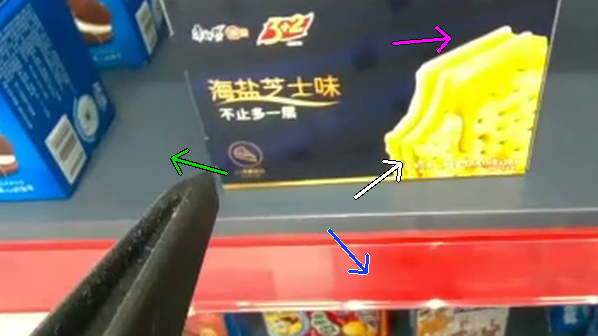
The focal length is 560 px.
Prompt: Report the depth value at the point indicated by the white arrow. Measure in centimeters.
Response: 28.6 cm.

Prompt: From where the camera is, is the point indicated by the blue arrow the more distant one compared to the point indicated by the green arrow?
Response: No.

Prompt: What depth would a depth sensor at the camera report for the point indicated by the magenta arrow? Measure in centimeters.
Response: It's 23.8 cm away.

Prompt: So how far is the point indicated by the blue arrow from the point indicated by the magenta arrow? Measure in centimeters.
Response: They're about 12.0 cm apart.

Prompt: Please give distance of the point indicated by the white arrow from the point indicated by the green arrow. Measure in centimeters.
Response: Around 13.2 cm, point to point.

